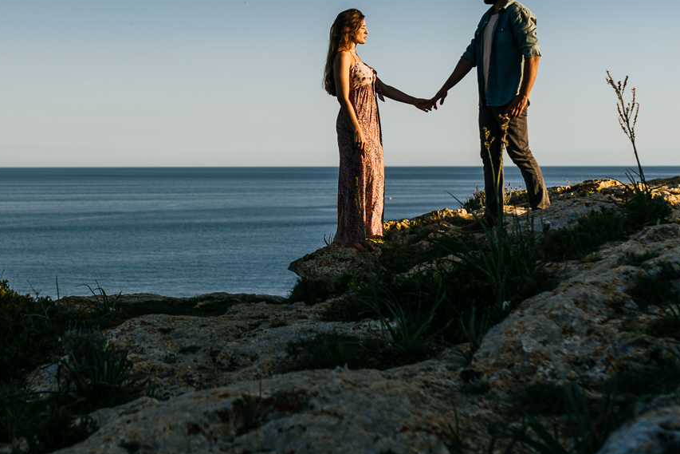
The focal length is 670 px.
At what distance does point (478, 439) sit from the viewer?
3.97 meters

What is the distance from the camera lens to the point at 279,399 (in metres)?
4.23

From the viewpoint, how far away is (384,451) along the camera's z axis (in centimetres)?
363

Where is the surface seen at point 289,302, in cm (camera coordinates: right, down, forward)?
(-69, 104, 903)

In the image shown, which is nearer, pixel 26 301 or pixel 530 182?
pixel 26 301

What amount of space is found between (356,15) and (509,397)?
23.6ft

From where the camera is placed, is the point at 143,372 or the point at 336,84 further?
the point at 336,84

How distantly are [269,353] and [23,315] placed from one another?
9.41 ft

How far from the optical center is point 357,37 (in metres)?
10.4

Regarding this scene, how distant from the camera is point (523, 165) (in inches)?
359

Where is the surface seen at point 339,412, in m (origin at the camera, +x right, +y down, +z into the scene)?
(-0.01, 1.12, 4.01)

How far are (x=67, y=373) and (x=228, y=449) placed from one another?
6.74ft

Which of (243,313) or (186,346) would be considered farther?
(243,313)

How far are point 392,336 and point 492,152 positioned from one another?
10.2 ft

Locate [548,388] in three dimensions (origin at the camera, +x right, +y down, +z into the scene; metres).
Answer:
(1.37, 1.07, 4.47)

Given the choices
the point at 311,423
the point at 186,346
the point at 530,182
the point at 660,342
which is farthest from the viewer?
the point at 530,182

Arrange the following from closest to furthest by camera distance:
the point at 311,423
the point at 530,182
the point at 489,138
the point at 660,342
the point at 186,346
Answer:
1. the point at 311,423
2. the point at 660,342
3. the point at 186,346
4. the point at 489,138
5. the point at 530,182

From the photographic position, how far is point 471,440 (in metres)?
3.93

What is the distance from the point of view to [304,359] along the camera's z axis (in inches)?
225

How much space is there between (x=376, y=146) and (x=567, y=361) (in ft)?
20.8

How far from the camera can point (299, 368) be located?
566 centimetres

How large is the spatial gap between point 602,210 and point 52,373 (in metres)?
6.78

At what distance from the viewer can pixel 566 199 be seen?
9902mm
